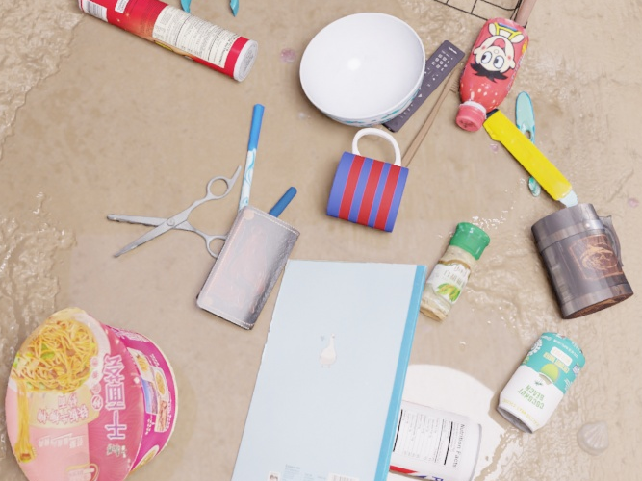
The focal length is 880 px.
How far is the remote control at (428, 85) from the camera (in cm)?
107.2
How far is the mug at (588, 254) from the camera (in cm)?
98.5
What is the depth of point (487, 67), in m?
1.025
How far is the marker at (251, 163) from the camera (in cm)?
102.8
